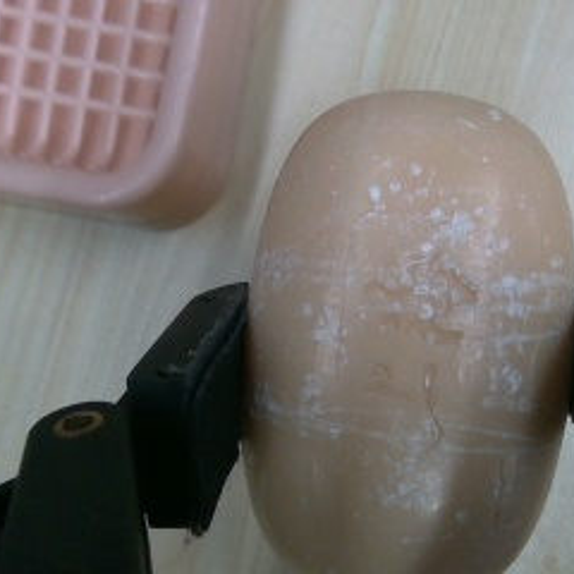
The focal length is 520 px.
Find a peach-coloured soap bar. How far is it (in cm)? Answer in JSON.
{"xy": [412, 292], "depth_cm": 7.5}
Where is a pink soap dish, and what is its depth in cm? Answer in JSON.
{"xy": [82, 139], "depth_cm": 12.4}
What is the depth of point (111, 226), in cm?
14.6
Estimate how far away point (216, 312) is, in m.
0.084
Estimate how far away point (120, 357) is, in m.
0.147
